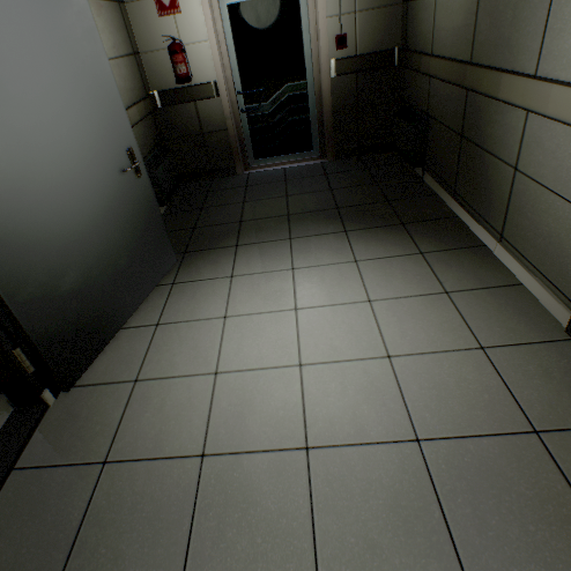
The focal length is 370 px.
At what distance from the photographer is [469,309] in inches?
93.6

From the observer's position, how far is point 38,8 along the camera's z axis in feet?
5.97

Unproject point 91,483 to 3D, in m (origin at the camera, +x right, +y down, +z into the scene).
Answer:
(-0.92, 0.93, 1.75)

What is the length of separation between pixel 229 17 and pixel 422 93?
2.35 metres

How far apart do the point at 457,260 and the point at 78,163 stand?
2655 mm

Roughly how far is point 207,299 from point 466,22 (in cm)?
282

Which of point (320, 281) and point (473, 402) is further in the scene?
point (320, 281)

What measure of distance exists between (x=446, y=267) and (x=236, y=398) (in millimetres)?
1758

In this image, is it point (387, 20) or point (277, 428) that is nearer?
point (277, 428)

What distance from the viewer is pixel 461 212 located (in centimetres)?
323

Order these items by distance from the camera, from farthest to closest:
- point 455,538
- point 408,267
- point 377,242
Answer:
point 377,242 → point 408,267 → point 455,538

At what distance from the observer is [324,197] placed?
4019 mm

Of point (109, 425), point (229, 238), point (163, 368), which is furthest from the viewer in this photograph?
point (229, 238)

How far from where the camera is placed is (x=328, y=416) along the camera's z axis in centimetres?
189

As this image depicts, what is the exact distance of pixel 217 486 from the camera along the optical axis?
5.51 feet

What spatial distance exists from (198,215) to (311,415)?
284 cm

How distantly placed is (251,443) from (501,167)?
2387mm

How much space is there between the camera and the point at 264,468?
1720 millimetres

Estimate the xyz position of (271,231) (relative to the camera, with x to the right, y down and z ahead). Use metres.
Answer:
(-0.15, -0.53, 3.54)

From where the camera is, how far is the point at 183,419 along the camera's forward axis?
77.8 inches

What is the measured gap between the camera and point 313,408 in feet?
6.36

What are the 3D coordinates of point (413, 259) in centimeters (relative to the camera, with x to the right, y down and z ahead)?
(96, -21, 288)

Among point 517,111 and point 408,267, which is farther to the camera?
point 408,267
